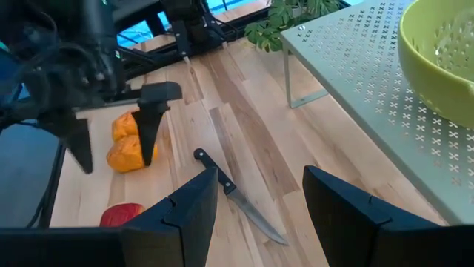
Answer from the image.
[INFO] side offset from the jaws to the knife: Left: 24mm
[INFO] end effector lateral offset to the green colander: Right: 159mm
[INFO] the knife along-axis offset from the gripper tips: 212mm
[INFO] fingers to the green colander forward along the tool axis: 132mm
